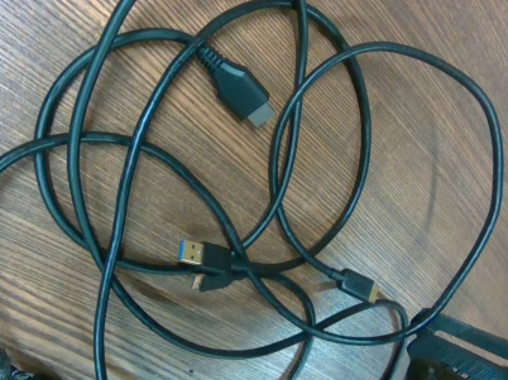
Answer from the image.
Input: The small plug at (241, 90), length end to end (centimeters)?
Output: 5
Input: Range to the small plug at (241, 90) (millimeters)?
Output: 216
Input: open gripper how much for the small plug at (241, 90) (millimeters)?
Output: 21
